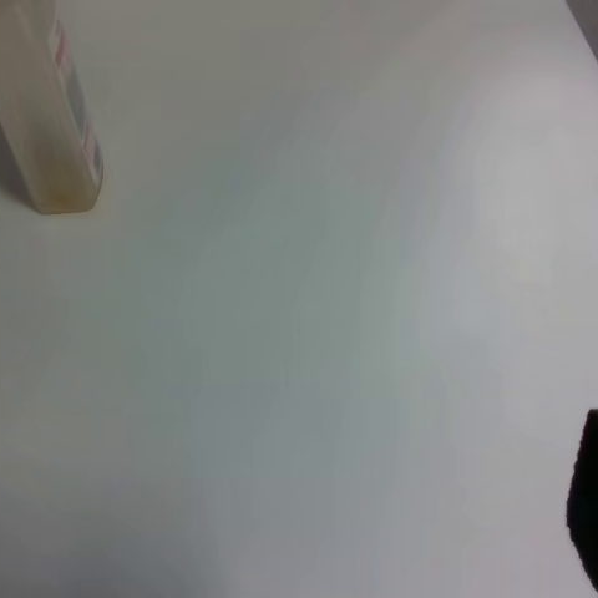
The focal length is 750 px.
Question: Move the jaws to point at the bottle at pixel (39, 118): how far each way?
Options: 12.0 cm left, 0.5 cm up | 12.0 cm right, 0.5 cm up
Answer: 12.0 cm left, 0.5 cm up

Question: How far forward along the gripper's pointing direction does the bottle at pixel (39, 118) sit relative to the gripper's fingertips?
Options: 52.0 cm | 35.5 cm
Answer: 35.5 cm

